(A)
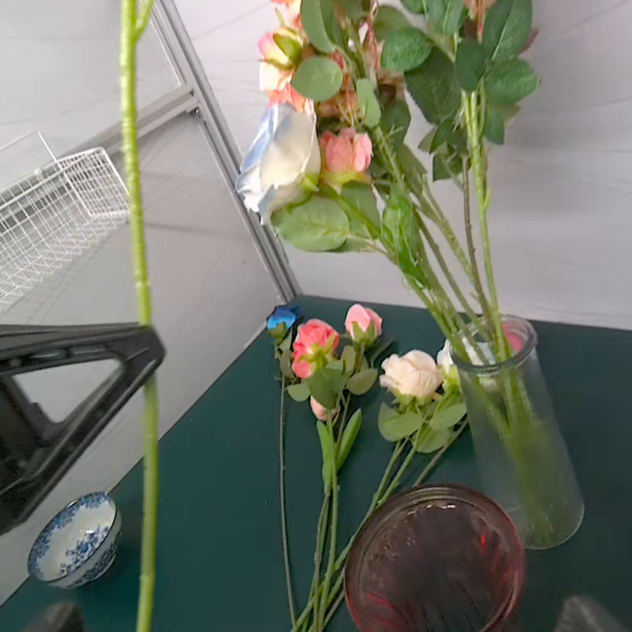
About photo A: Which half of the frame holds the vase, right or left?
right
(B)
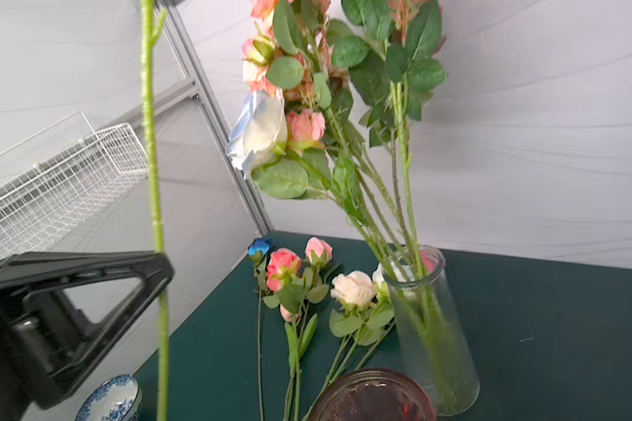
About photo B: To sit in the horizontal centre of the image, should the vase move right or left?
left
